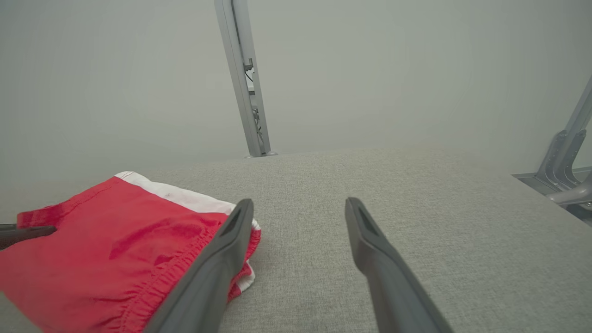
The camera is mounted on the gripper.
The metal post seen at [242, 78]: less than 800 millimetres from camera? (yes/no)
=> Yes
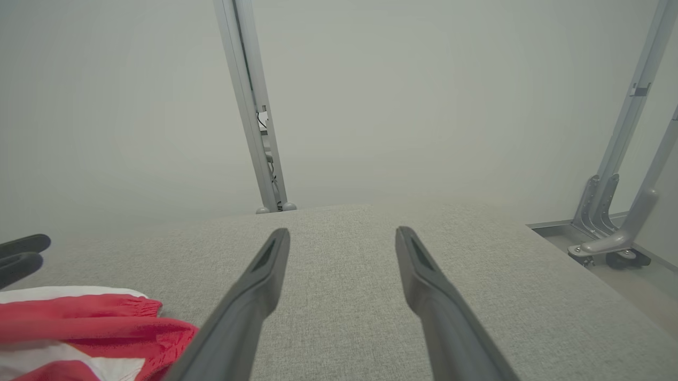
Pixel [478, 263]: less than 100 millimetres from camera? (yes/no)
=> No
